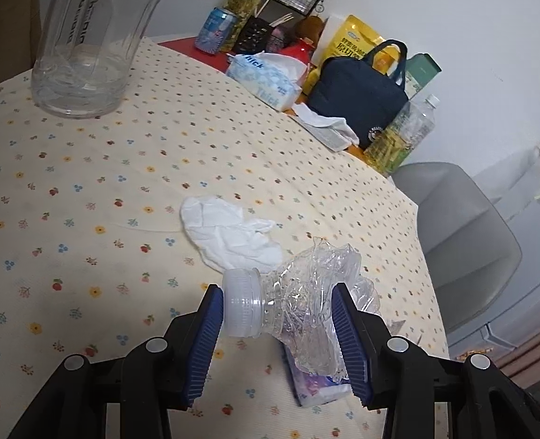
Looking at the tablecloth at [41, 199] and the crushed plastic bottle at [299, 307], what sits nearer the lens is the crushed plastic bottle.
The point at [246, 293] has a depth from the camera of 122 millimetres.
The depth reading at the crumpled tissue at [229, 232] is 227 millimetres.
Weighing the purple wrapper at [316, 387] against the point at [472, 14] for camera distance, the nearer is the purple wrapper at [316, 387].
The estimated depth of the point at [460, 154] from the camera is 988 millimetres.
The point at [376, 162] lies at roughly 637 millimetres from the camera.
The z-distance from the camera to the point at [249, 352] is 187 millimetres.
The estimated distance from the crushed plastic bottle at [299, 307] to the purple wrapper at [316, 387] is 93 millimetres.
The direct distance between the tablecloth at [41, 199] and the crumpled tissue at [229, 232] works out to 154 millimetres.
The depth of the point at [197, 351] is 78 millimetres.
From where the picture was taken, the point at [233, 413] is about 150 millimetres away.
